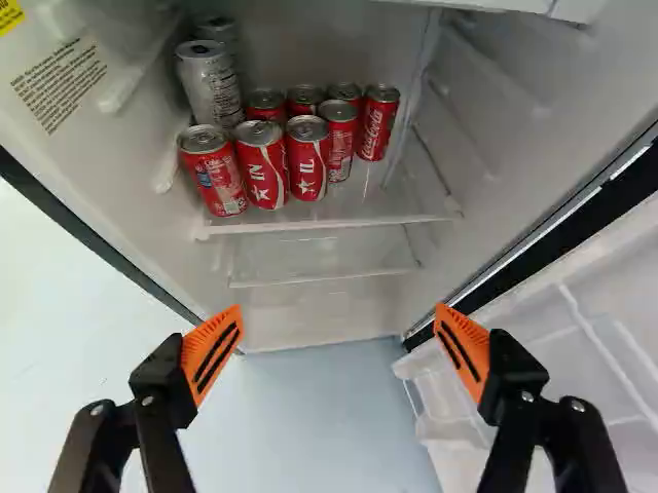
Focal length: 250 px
The range from the camera to the spot at pixel (315,151) is 11.8 in.
In camera coordinates, the spot at pixel (388,472) has a depth of 19.8 in.
The picture puts the spot at pixel (134,332) at a depth of 24.2 in.
